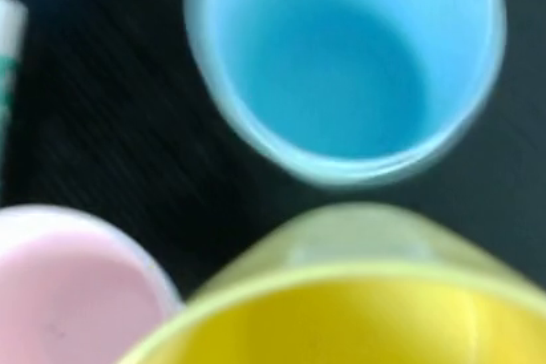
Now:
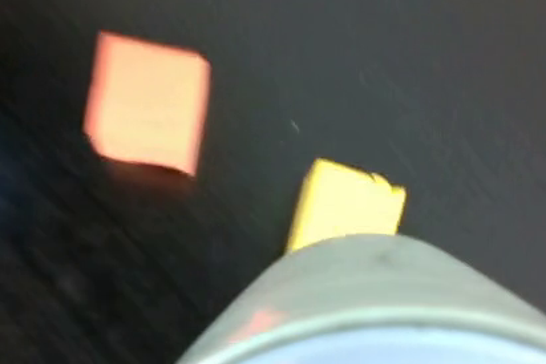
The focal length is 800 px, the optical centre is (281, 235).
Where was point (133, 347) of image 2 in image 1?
[198, 87]
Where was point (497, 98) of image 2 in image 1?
out of view
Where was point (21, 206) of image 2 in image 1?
out of view
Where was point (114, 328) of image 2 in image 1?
[179, 68]
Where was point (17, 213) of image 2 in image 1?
out of view
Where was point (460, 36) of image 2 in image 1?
out of view
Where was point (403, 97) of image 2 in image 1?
out of view
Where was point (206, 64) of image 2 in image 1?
out of view
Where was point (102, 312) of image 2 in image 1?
[167, 52]
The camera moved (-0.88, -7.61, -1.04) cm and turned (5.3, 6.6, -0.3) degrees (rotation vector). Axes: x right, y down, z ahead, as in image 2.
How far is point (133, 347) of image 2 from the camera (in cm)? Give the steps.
Match in image 1: (198, 87)
Lens distortion: small
Corrected for the turn = (198, 87) rotated by (-5.3, -6.6, 0.3) degrees = (106, 160)
Parallax in y = 160 − 347 = -187 px
Pixels from centre = 160 − 235 = -75 px
Depth = (focal length × move down − pixels from centre × move ahead) / parallax = (800 × (-7.61) − (-75) × (-1.04)) / (-187) = (-6088 − 78) / (-187) = -6166 / (-187) = 33.0 cm
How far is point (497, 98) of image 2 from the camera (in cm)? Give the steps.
Match in image 1: out of view, so can't triangulate
Estimated depth ≈ 37.3 cm
